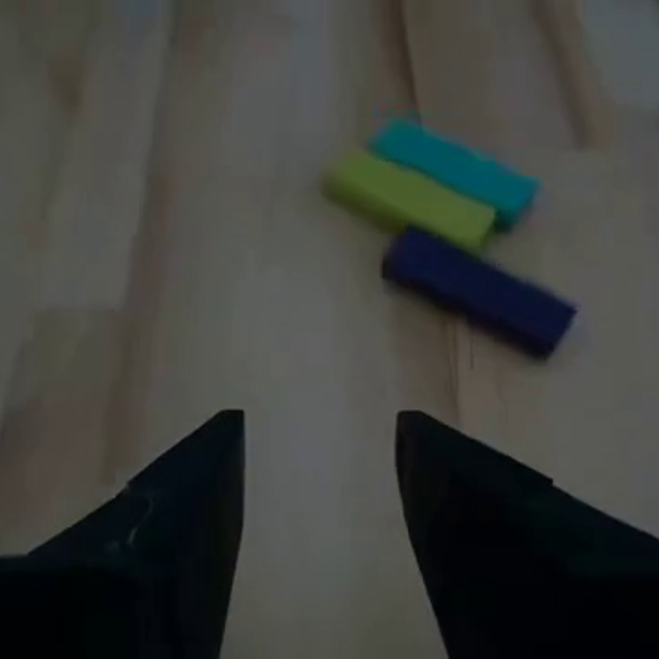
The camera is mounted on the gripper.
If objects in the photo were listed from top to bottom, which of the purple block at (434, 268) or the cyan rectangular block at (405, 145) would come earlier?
the cyan rectangular block
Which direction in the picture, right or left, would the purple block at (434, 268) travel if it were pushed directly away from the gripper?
right
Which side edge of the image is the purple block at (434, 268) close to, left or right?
right
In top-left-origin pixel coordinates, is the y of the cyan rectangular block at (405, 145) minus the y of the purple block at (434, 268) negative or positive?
negative
